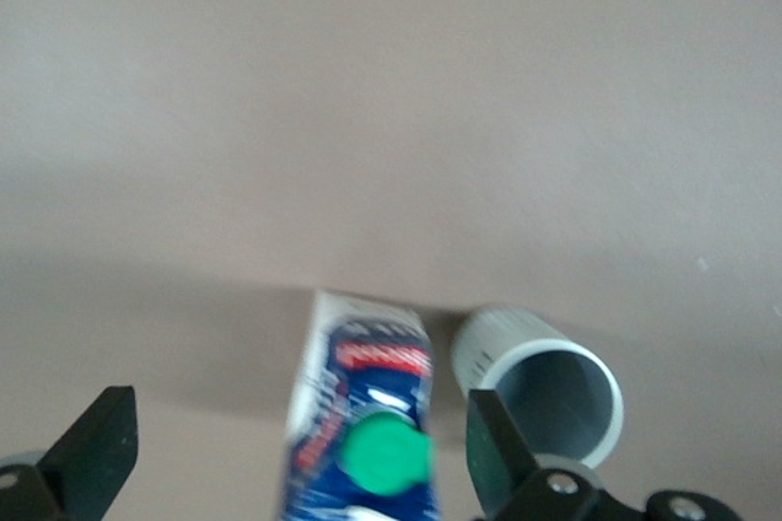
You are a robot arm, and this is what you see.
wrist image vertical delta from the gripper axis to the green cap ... Down 0.038 meters
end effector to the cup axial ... 0.210 meters
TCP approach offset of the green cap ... 0.052 meters
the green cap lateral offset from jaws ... Right 0.029 meters
